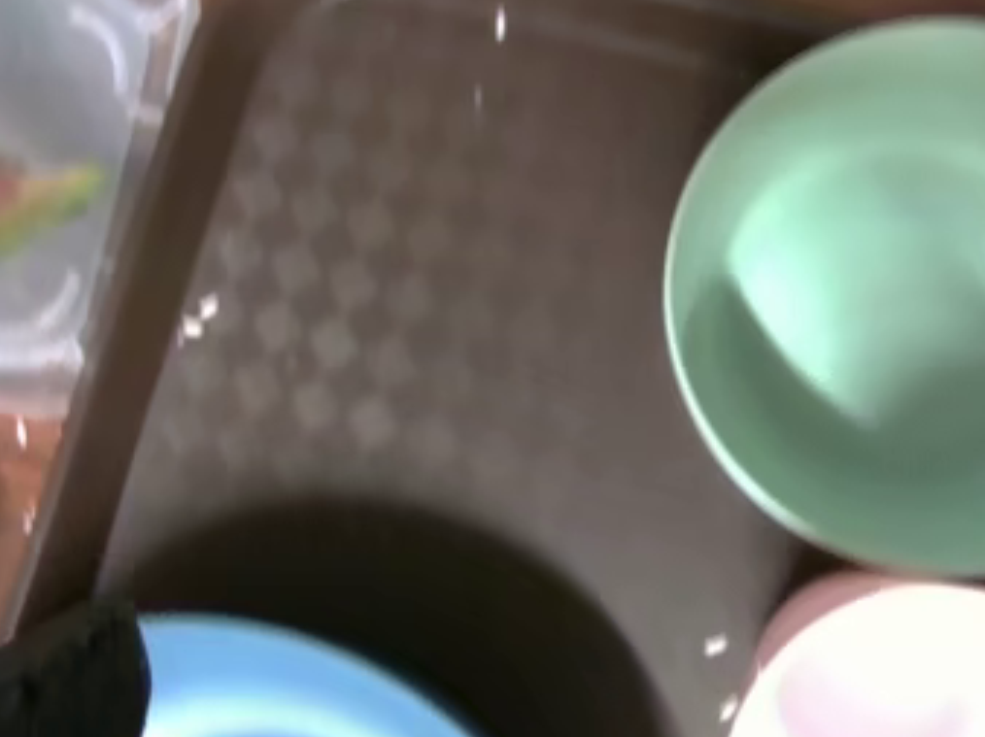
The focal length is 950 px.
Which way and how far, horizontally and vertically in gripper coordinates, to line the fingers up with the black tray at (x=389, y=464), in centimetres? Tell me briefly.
It's 5.8 cm left and 7.3 cm down.
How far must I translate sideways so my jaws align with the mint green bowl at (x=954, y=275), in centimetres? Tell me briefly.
Just about 9.5 cm right.
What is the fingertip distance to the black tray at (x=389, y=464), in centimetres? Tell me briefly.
17.8 cm.
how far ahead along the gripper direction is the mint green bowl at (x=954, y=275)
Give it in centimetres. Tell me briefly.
16.1 cm from the fingertips.
